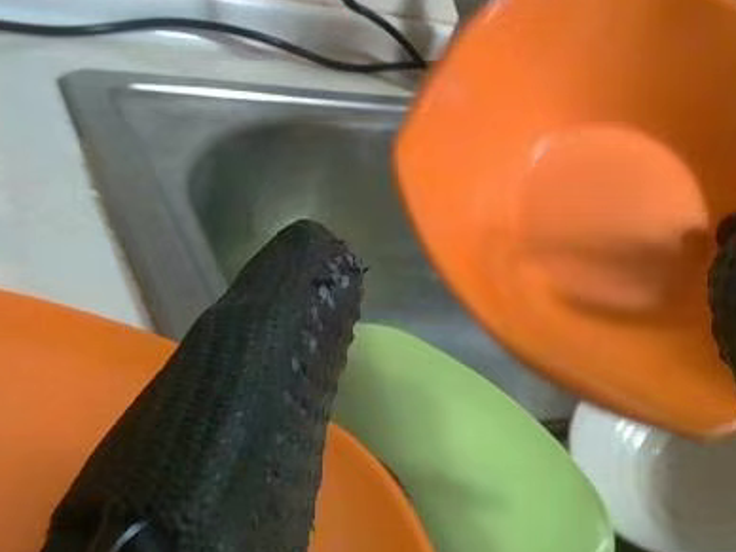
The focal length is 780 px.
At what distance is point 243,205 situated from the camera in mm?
421

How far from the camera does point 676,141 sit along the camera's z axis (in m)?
0.281

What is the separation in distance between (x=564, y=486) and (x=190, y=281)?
0.673 feet

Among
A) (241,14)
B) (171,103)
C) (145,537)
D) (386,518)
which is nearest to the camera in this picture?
(145,537)

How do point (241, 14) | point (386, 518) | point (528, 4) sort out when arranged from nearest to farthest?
1. point (386, 518)
2. point (528, 4)
3. point (241, 14)

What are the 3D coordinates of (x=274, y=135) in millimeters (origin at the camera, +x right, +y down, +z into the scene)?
(-50, -76, 426)

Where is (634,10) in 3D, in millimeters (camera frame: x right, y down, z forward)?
(97, -96, 264)

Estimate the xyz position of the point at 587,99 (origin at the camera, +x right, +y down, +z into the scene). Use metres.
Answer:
(0.083, -0.066, 0.280)

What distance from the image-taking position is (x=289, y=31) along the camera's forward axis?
513 mm

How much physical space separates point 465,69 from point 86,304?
14.8 centimetres

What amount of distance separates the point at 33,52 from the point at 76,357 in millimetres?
257

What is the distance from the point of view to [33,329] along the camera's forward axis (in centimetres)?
22.7

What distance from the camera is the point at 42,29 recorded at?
43.4 cm

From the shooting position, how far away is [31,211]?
0.307 metres

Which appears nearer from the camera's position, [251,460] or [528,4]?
[251,460]

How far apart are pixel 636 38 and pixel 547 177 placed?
61 mm

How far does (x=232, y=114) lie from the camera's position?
0.418 m

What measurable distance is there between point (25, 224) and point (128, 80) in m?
0.137

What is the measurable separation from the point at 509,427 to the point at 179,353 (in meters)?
0.335

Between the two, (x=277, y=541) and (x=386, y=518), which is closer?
(x=277, y=541)

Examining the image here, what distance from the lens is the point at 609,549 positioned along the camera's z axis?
357 mm

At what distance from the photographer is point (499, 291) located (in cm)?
25.3
